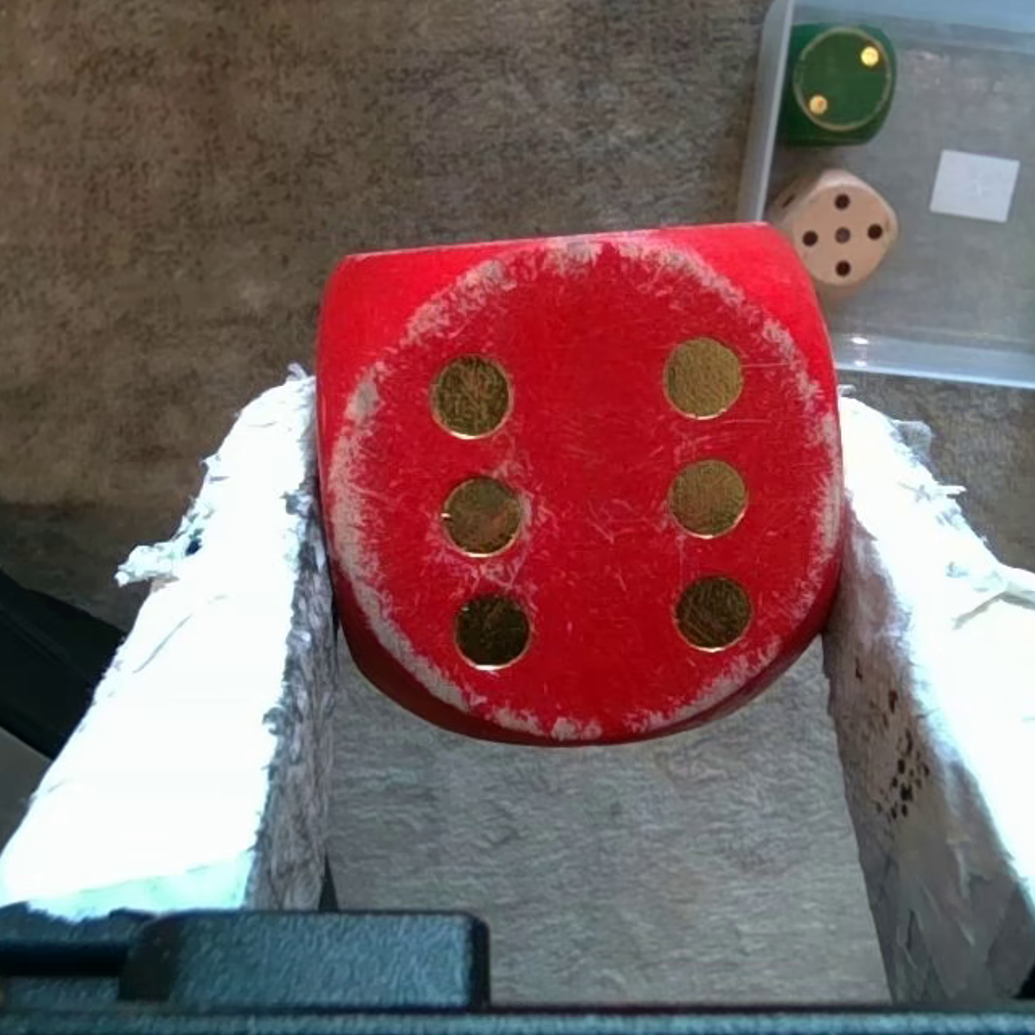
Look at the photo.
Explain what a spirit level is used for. A spirit level is used to check whether a surface is perfectly horizontal or vertical.
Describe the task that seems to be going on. Dice seem to be getting picked up and moved into or out of a clear container.
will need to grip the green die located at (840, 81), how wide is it 5.0 centimeters.
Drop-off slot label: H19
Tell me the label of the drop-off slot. The drop-off slot is labelled H19.
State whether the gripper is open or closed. The gripper's fingers are apart, with an object filling the space between them.
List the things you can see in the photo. There are three dice in red, green and beige, a clear plastic container with a small white square in it, and two white gripper fingers over a grey-brown surface.
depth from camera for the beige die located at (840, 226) 48.5 centimeters.
